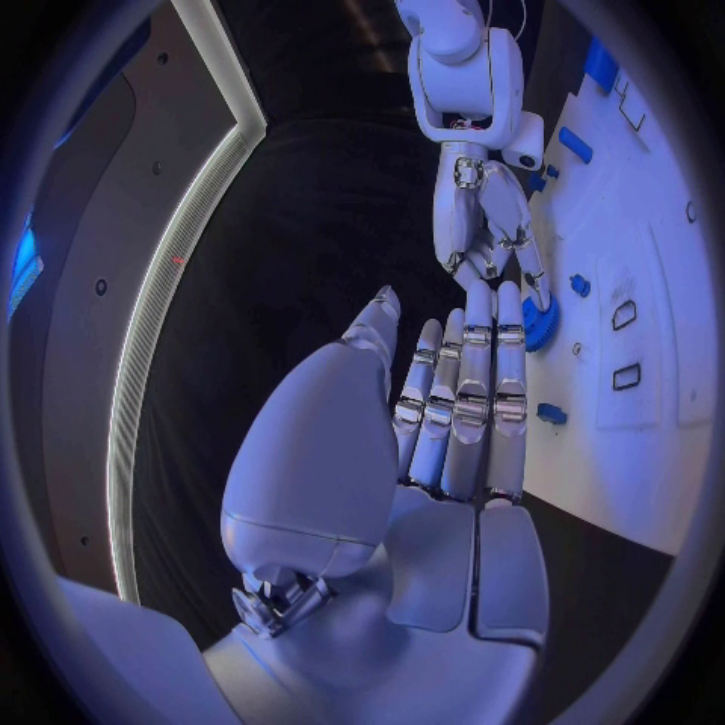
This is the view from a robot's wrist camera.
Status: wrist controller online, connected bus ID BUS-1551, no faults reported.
Q1. Which is further off, the point at 345,197 or the point at 416,277? Tell me briefly.
A1. My answer is the point at 345,197.

Q2. Is the gear at 541,320 nearer to the camera than the point at 277,237, or the other way round? Tell me briefly.
A2. The gear at 541,320 is closer.

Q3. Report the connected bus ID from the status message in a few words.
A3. BUS-1551

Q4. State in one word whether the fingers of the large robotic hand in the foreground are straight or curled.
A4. Straight

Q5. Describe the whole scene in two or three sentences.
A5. A pale robotic hand with jointed metallic fingers fills the foreground, and a second robotic hand and arm reach in from the top. On the right is a white work surface with several blue parts and some dark outlined shapes on it. A bright strip of light runs along a dark panel on the left, and dark fabric-like material fills the middle.

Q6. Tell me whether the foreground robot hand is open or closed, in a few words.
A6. It is open.

Q7. depth check: the point at 532,459 vs the point at 327,251, which is farther
Tell me briefly.
A7. The point at 327,251 is the farther one.

